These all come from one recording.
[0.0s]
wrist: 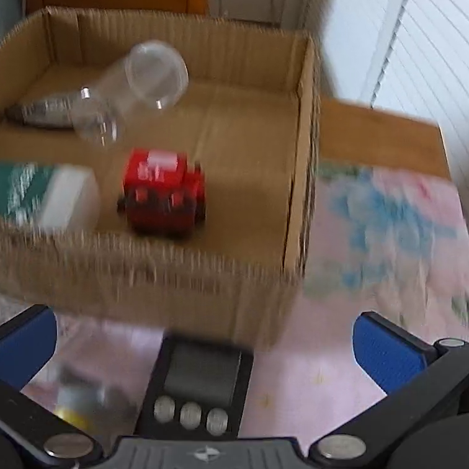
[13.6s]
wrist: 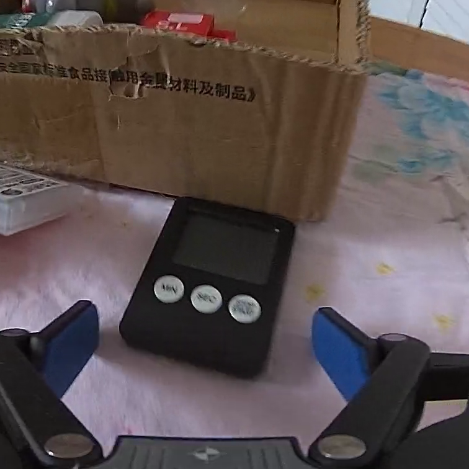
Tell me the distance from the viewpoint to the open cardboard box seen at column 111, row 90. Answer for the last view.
Maybe 16.7 centimeters.
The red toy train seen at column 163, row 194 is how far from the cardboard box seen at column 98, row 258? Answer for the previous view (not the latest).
It's about 7.3 centimeters.
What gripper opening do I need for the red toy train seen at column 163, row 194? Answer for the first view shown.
5.0 centimeters, roughly.
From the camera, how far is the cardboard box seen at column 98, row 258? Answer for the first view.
It's roughly 21.2 centimeters from the lens.
